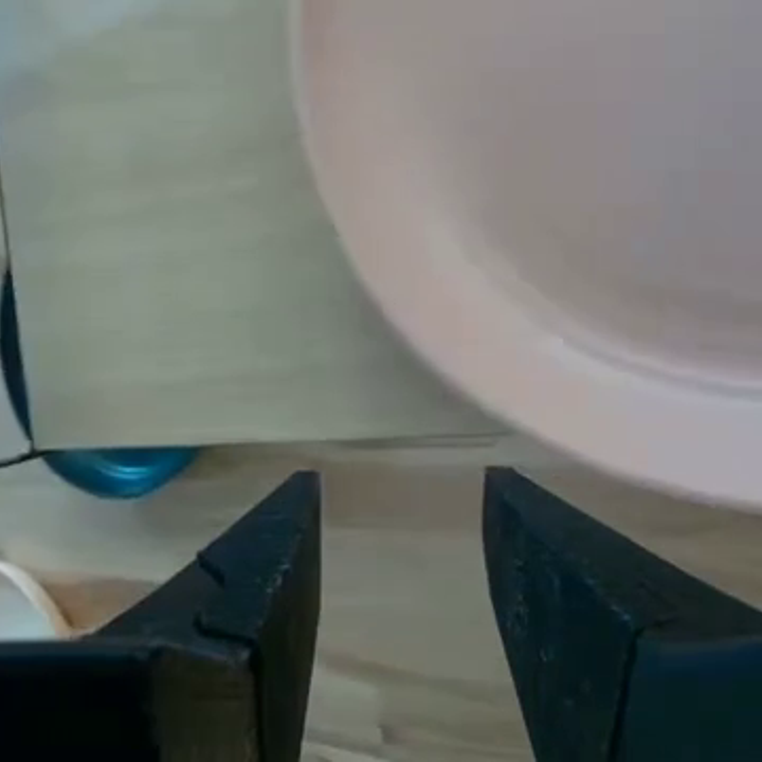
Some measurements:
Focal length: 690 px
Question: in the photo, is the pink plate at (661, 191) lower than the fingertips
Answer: no

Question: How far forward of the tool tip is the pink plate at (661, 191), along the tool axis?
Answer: approx. 6.5 cm

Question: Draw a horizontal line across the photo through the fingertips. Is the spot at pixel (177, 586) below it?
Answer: yes

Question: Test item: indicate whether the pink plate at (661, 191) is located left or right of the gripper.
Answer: right

